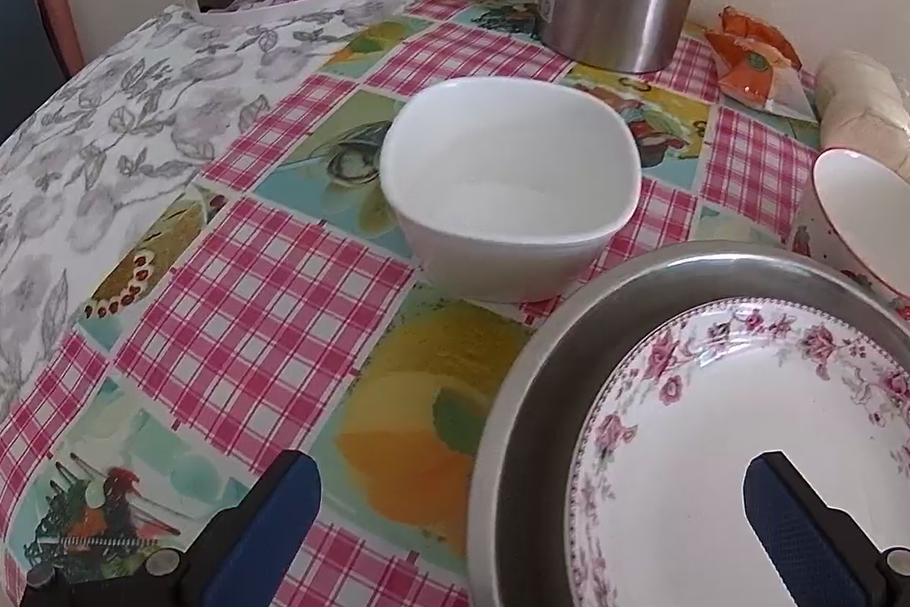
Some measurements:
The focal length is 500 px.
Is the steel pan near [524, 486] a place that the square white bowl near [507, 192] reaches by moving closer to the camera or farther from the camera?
closer
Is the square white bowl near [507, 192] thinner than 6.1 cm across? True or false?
false
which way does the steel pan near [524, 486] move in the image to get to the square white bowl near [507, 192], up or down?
up
